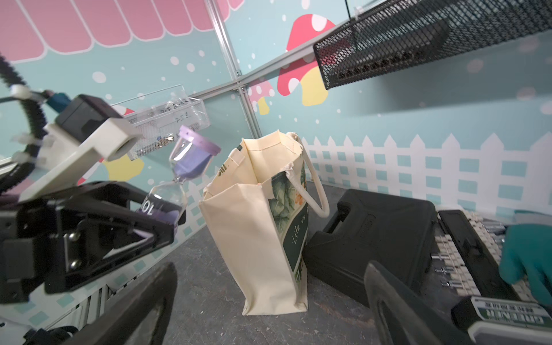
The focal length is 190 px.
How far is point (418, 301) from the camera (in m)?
0.07
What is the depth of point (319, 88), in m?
0.60
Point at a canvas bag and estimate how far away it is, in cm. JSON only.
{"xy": [254, 209], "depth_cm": 31.2}
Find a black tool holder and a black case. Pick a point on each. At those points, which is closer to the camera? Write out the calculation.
Black tool holder: at (438, 37), depth ≈ 25.1 cm
Black case: at (384, 231), depth ≈ 37.3 cm
Compare the depths: 25.1 < 37.3
Answer: black tool holder
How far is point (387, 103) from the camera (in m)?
0.48
